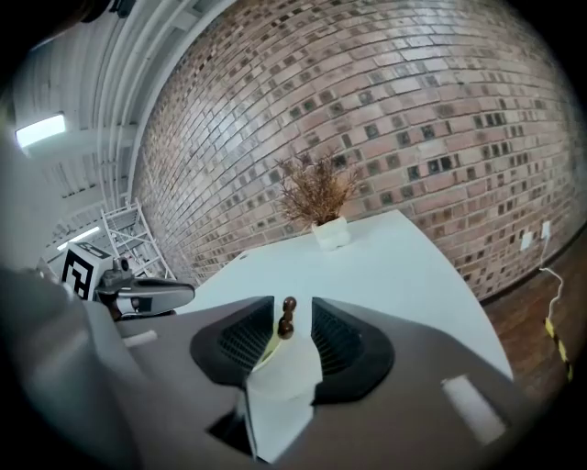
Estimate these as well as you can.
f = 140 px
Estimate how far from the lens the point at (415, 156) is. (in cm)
Maybe 34.6 cm.

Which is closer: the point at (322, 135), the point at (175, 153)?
The point at (322, 135), I think.

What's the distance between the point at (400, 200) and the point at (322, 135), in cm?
36.5 cm or so.

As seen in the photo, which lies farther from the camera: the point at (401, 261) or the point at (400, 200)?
Probably the point at (400, 200).

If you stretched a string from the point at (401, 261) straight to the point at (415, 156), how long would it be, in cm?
Close to 39.3 cm.

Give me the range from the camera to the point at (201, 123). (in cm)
The point at (201, 123) sits about 58.9 cm away.

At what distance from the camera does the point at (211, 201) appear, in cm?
77.0 cm, roughly.

